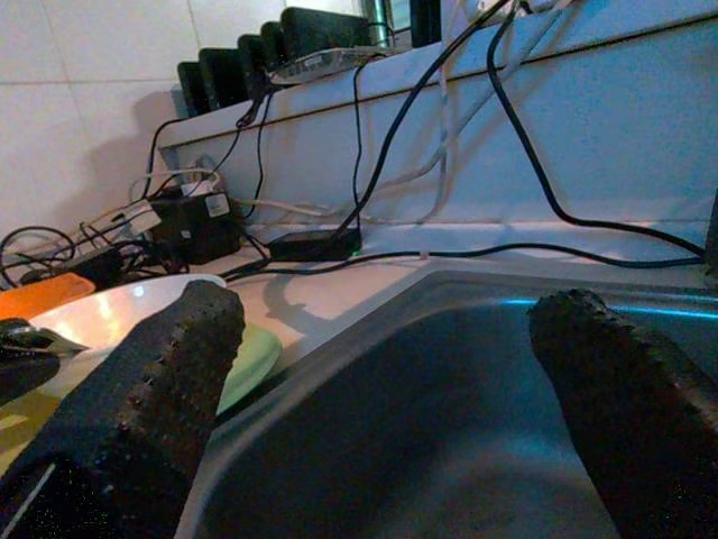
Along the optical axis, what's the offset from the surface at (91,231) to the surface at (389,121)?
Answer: -10.4 inches.
